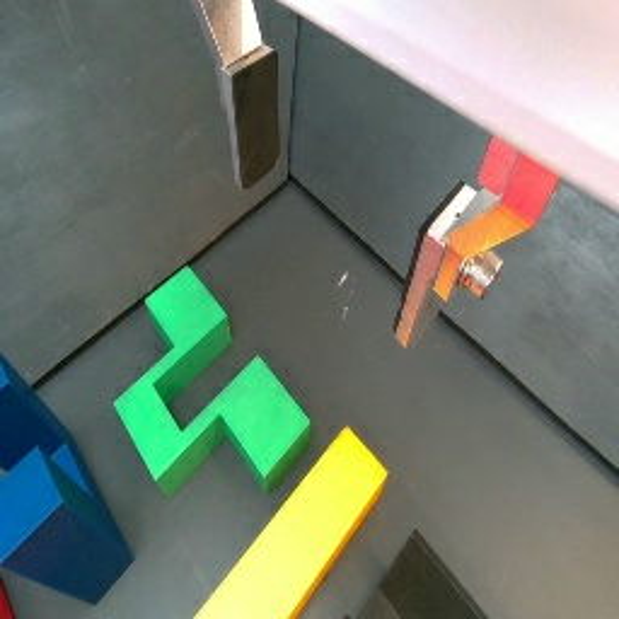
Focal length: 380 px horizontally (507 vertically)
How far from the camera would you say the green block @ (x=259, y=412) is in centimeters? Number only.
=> 27.8
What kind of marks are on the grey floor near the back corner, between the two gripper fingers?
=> Small whitish scuff marks
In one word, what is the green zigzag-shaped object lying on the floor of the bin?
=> Block
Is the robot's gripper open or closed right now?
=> The gripper is open, with a wide gap between its two fingers.
